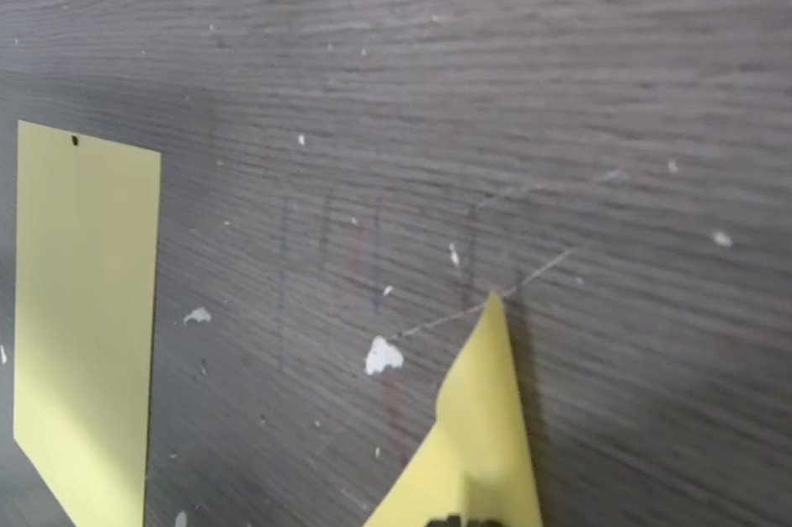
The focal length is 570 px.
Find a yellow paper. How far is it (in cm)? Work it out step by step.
Pixel: (92, 185)
Opposite edges: (75, 525), (90, 137)
Apparent size = sqrt((90 - 75)^2 + (525 - 137)^2) = 388 px
Real size ≈ 14.4 cm
Distance from the camera = focal length * real size / apparent size = 570 * 14.4 / 388 = 21.2 cm
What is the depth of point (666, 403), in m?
0.078
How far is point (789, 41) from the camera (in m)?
0.067
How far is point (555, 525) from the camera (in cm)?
9.0
